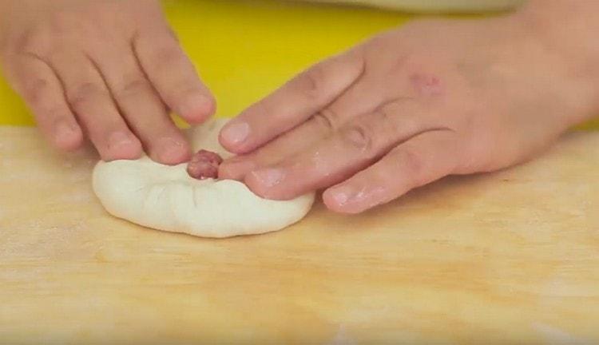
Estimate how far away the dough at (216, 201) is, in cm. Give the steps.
Edge pixels: (93, 170), (313, 202)
Physical span: about 9.1 cm
Apparent span = sqrt((313 - 93)^2 + (202 - 170)^2) = 222 px
Focal length: about 1410 px
Depth = focal length * physical span / apparent span = 1410 * 9.1 / 222 = 57.8 cm
